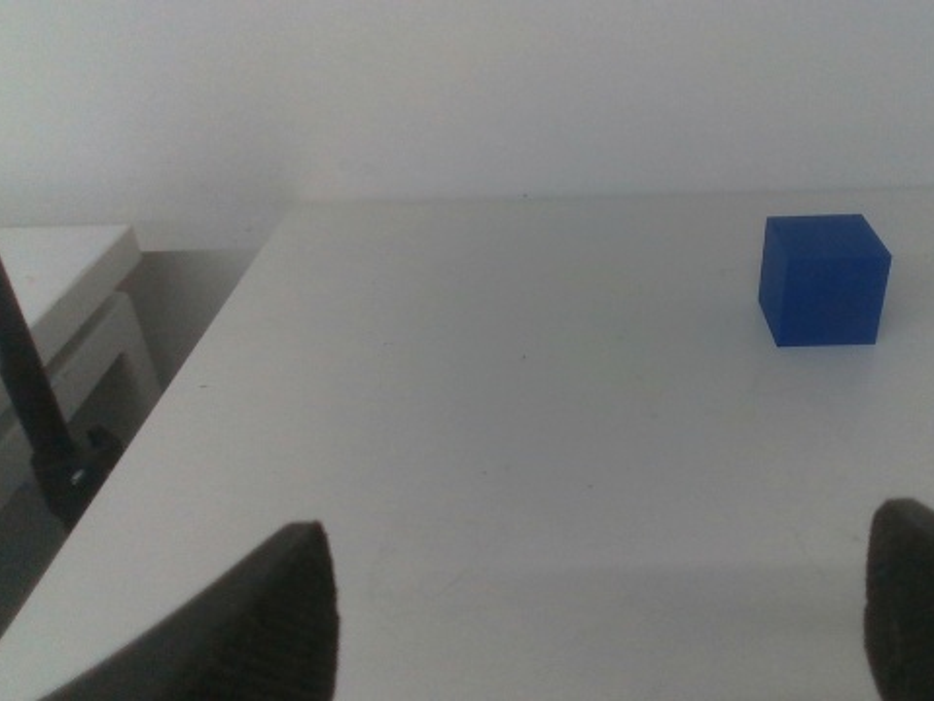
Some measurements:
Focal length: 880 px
To be level with the thin dark rod seen at (28, 380), the gripper must still advance 314 millimeters.
Centering the tool tip on the thin dark rod seen at (28, 380) calls for a sideways translation of 282 millimeters left.
